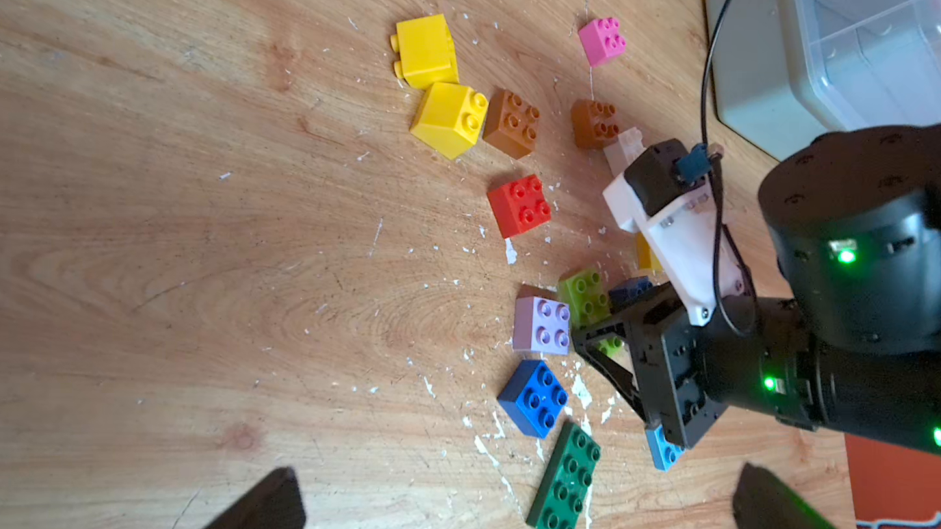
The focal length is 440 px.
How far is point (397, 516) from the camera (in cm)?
22.3
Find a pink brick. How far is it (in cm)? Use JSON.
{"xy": [601, 34], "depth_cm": 38.2}
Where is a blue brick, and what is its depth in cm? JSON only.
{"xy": [531, 397], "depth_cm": 26.8}
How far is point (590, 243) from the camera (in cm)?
35.3
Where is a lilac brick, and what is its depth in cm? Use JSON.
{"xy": [540, 329], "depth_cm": 28.3}
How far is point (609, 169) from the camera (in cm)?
38.5
